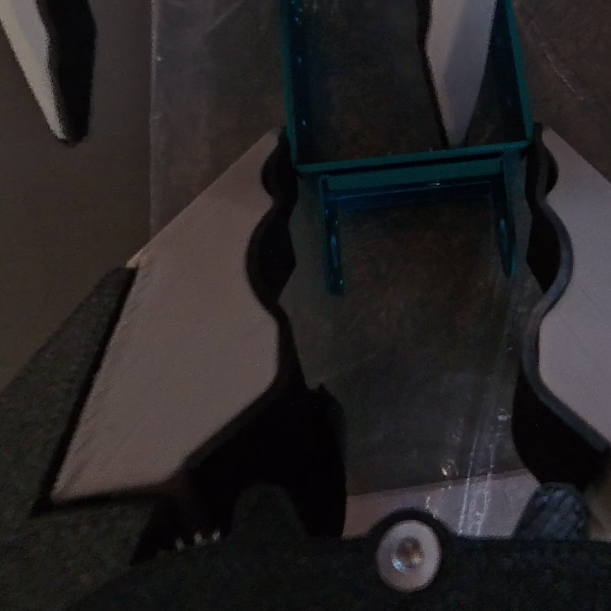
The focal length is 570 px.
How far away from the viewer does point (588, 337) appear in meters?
0.075

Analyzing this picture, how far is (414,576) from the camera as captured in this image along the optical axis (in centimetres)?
5.7

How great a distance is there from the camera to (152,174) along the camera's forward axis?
0.161m

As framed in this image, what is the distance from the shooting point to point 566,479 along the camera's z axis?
0.073 meters

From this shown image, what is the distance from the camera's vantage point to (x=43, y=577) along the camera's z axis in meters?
0.066

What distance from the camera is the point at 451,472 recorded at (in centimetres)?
14.3
